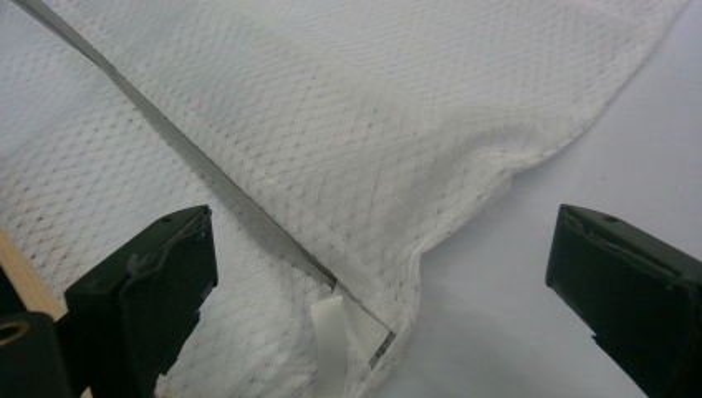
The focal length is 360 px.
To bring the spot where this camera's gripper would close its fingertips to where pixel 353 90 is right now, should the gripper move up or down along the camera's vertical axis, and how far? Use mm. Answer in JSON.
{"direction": "up", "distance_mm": 64}

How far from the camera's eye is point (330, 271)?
0.488ft

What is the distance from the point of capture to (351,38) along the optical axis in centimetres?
21.7

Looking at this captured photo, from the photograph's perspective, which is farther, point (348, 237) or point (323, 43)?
point (323, 43)

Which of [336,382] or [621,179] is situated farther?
[621,179]

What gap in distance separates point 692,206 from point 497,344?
114 millimetres

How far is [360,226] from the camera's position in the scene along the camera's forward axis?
0.15m

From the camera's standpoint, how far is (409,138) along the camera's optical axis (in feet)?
0.57

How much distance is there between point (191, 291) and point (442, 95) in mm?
159

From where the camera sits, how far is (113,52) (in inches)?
8.57

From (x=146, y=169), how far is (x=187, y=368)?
9.9 cm

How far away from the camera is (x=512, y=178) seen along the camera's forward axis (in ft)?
0.57

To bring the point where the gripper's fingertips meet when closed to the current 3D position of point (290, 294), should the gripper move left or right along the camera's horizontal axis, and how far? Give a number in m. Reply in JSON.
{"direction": "left", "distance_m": 0.033}

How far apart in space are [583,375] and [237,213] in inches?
6.14

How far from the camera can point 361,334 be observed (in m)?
0.14

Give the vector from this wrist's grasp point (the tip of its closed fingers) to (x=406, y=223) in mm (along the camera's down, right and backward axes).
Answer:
(4, 15, -41)

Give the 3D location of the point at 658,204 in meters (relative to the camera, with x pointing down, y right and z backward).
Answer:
(0.003, 0.142, -0.165)

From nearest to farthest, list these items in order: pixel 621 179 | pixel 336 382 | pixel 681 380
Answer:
pixel 681 380
pixel 336 382
pixel 621 179

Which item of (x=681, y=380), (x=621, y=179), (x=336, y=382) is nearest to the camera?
(x=681, y=380)

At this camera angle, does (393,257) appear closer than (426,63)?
Yes

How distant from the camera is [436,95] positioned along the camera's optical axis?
7.56 inches

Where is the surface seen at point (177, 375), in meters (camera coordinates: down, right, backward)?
(0.066, -0.065, -0.134)

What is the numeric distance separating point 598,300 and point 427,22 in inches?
7.73

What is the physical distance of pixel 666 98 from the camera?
0.19 metres

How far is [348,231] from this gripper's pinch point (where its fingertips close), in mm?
43

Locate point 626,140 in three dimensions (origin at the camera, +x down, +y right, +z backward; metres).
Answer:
(-0.030, 0.140, -0.181)

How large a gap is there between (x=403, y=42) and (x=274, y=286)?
159mm
